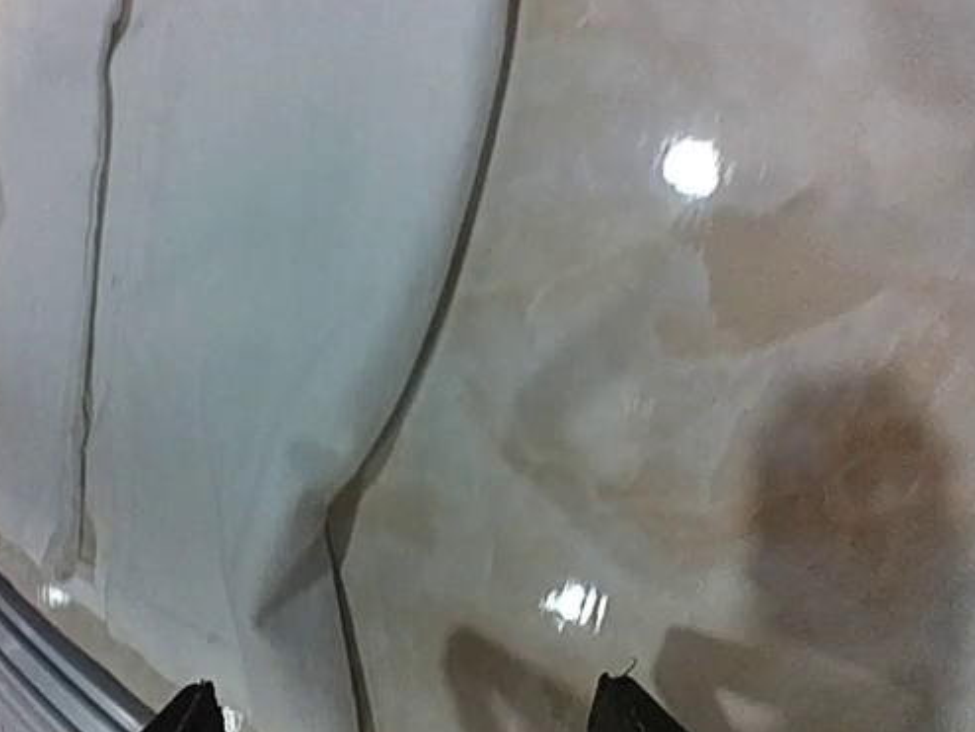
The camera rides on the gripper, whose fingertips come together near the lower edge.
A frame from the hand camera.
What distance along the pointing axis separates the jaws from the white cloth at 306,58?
Approximately 4.7 inches.
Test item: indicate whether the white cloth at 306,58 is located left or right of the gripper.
Left.
